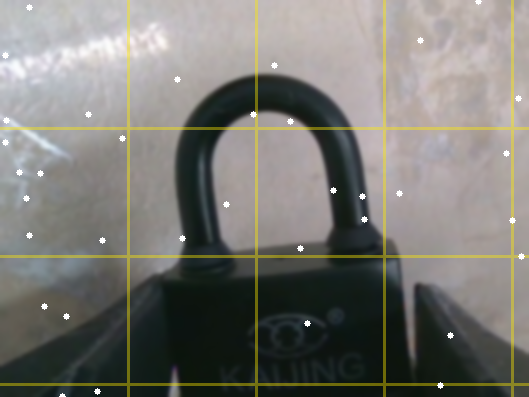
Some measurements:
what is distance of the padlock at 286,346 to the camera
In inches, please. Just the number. 5.0
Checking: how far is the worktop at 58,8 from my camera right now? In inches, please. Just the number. 7.1
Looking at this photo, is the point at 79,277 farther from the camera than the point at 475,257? No.
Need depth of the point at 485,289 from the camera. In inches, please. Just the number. 11.4
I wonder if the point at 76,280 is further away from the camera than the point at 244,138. No.
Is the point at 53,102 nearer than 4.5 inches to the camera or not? No.
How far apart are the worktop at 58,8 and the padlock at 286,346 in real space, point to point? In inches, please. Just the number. 4.7
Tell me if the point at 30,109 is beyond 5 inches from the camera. Yes.
